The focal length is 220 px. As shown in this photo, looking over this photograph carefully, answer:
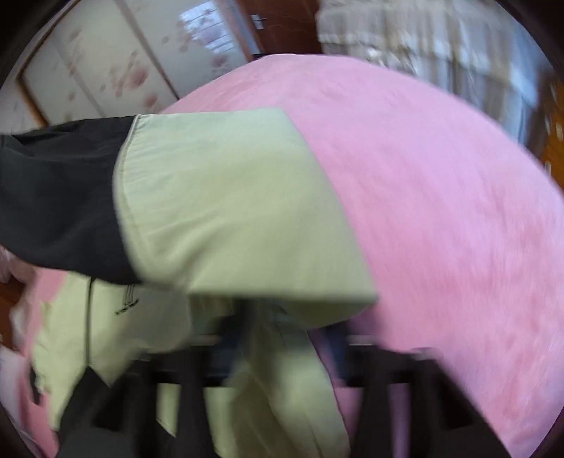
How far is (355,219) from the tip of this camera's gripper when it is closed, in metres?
0.078

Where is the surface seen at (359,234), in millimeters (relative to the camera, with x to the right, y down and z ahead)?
(53, -5, 144)

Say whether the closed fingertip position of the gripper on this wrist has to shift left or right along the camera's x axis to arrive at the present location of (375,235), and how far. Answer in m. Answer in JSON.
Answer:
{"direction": "right", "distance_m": 0.063}

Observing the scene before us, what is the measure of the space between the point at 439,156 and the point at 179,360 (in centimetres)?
24.1

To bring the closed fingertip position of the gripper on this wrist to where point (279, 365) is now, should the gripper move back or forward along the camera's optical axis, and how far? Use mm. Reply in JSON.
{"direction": "back", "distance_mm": 24}

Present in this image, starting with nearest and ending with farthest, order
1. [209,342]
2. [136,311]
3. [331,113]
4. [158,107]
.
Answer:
[209,342], [136,311], [331,113], [158,107]

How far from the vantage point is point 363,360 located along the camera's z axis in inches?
2.66

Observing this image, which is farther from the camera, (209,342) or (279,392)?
(279,392)

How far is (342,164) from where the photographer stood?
185 mm

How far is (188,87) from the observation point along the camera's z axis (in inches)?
55.21

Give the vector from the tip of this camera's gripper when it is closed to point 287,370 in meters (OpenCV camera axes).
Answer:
(0.001, 0.034, -0.027)

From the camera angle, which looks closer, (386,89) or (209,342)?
(209,342)

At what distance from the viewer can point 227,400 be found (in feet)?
0.342

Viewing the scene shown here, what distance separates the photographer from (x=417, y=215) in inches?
5.29

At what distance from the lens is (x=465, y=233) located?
11.4 centimetres

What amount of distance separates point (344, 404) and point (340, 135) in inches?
9.50

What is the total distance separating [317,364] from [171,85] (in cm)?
214.6

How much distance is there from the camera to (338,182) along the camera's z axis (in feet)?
0.575

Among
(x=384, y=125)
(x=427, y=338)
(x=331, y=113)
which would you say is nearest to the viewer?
(x=427, y=338)

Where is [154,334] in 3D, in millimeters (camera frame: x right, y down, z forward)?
(-111, 80, 149)

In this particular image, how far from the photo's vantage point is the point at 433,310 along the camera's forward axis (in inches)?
3.98

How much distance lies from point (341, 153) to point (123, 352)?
300mm

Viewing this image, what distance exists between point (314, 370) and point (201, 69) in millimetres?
2109

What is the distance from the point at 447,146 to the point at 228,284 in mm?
233

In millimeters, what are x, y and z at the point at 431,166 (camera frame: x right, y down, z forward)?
(133, -68, 150)

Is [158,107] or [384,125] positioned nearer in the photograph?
[384,125]

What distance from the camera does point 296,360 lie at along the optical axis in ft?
0.347
